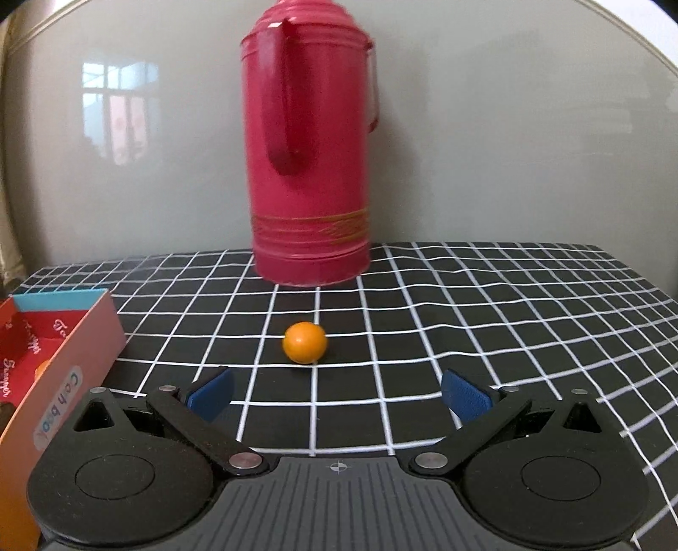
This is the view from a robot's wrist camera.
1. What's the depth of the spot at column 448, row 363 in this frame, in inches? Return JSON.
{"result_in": 9.3}
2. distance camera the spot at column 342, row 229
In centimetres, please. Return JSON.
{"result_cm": 33.8}
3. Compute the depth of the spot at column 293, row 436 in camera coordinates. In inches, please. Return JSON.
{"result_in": 7.2}
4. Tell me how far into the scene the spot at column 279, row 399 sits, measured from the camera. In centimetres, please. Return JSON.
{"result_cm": 20.9}
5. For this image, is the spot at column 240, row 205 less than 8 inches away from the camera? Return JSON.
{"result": false}
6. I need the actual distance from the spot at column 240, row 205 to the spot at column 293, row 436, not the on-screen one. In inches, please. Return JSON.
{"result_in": 14.4}
